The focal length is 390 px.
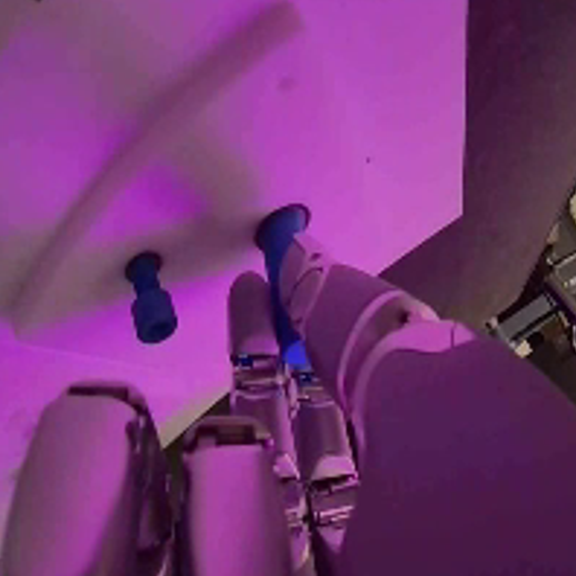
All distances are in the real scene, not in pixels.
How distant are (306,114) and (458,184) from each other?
0.395 feet

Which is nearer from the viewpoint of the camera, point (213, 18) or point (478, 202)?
point (213, 18)

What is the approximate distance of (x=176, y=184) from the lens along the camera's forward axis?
112mm

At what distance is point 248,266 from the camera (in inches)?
6.33

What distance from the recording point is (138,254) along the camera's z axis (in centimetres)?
12.3

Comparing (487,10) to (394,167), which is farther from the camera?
(394,167)

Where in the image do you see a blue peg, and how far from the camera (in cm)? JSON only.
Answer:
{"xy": [277, 242], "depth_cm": 13.9}

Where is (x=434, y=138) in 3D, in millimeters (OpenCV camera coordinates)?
(60, -54, 161)

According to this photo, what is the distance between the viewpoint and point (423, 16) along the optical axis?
0.109 m

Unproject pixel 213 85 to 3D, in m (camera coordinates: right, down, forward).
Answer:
(-0.020, -0.041, 0.097)

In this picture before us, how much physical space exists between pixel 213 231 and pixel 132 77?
54 mm

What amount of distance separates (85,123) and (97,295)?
0.167 feet

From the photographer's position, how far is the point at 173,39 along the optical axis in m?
0.086

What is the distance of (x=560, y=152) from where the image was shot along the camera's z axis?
22.3 cm

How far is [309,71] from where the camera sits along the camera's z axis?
109 millimetres

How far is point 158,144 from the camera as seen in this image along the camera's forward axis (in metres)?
0.100

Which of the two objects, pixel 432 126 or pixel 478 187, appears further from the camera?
pixel 478 187
